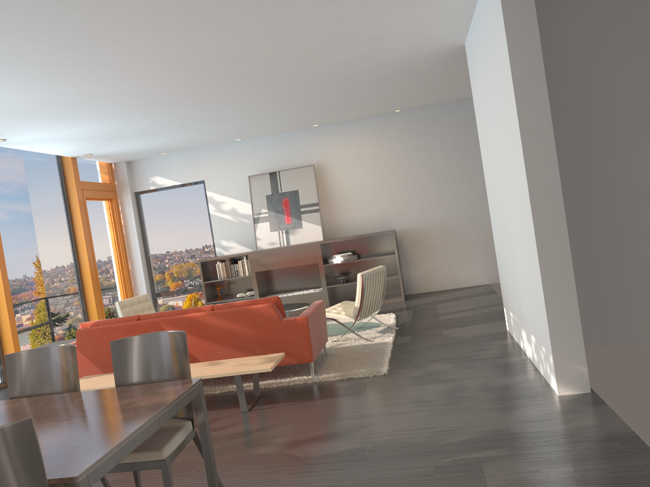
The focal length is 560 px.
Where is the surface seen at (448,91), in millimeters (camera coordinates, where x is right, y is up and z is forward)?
(1878, 2238, 8562)

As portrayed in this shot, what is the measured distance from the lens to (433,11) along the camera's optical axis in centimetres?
493

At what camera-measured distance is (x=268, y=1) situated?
418 cm

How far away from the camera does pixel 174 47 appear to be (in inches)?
190

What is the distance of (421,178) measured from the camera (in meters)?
9.67

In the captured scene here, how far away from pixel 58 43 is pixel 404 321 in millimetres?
5153

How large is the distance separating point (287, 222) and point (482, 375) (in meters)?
5.64

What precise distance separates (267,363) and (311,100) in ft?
13.7

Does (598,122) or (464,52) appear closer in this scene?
(598,122)

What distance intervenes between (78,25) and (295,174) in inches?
234

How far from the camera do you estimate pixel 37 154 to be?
28.3 feet

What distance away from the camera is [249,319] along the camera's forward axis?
5.23 meters

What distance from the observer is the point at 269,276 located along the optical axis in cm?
949

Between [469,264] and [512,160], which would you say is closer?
[512,160]

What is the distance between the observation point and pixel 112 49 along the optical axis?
4.64 m

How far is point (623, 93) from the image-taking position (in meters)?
4.77

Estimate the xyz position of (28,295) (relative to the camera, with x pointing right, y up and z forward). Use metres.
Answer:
(-4.19, -0.81, 7.95)

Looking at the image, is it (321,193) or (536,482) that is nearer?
(536,482)

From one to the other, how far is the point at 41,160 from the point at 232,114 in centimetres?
324

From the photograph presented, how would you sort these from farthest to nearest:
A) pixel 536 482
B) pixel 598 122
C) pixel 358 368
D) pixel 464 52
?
pixel 464 52 > pixel 358 368 > pixel 598 122 > pixel 536 482

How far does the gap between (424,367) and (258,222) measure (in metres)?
5.35

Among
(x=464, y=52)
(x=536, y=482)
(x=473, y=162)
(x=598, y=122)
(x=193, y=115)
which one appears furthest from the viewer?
(x=473, y=162)

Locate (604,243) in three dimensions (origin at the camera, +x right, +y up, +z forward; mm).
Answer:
(2410, -40, 4852)
